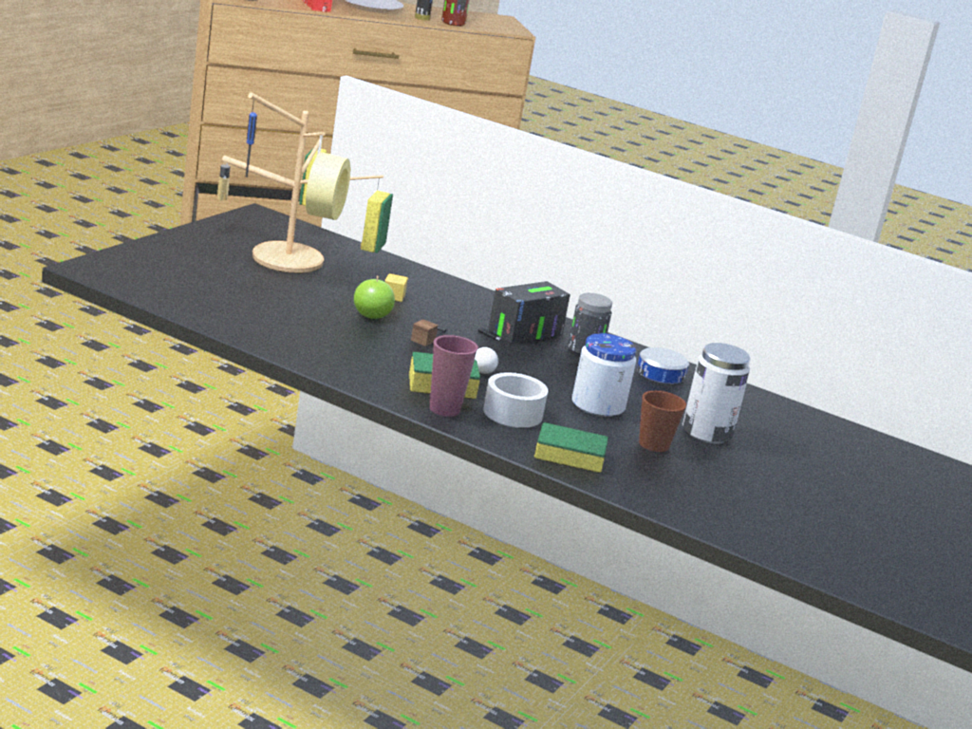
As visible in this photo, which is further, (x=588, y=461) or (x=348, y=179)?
(x=348, y=179)

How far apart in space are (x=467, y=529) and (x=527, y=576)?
0.21 metres

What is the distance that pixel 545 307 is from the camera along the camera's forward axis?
2.72 metres

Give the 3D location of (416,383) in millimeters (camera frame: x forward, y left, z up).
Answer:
(2454, 110, -31)

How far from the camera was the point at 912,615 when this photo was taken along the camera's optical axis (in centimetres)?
208.0

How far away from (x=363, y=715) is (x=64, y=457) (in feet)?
3.46

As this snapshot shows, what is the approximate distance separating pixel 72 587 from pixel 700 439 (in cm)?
128.2

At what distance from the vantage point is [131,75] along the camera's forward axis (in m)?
5.55

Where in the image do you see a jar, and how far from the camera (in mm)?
[605,375], 2458 mm

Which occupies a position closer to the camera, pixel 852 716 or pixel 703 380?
pixel 703 380

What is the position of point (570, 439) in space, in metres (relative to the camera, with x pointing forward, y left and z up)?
(2.327, -0.125, -0.111)

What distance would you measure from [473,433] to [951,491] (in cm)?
76.3

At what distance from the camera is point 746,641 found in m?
3.18

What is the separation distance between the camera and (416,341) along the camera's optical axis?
8.668 feet

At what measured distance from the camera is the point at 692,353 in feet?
10.05

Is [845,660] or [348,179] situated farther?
[845,660]

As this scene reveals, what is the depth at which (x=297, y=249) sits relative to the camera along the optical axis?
291.5 cm

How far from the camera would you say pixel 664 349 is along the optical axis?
2.70 m
